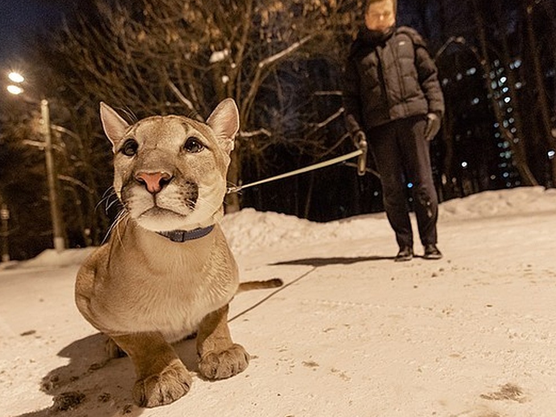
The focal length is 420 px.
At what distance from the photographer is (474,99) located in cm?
2073

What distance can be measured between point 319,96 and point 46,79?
10.6m

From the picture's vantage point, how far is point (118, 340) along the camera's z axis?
1.63 meters

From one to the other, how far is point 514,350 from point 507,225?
432 cm

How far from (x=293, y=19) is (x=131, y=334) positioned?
1062 centimetres

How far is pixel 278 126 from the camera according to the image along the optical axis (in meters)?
13.5

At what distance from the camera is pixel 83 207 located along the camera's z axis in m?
20.7

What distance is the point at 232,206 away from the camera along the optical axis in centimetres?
1019

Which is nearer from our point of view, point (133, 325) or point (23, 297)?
point (133, 325)

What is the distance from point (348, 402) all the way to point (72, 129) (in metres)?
19.1

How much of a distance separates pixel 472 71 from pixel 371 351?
20.2 metres

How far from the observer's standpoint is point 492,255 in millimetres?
3492

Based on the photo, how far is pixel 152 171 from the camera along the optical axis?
1362mm

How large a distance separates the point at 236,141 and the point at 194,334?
8.87 m

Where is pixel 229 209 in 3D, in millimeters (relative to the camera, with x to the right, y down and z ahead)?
(-1168, 28, 10095)

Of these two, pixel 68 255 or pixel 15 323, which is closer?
pixel 15 323

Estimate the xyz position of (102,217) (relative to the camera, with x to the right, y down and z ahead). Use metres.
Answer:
(-8.40, 0.44, 20.19)

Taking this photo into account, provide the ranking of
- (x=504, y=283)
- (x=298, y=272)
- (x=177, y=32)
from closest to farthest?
(x=504, y=283) → (x=298, y=272) → (x=177, y=32)

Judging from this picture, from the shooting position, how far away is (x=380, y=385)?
132 centimetres

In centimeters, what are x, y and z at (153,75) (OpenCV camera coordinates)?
(-348, -372, 1193)

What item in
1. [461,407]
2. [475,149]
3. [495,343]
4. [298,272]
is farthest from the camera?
[475,149]

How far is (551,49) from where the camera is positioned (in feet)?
49.1

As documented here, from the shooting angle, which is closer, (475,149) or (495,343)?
(495,343)
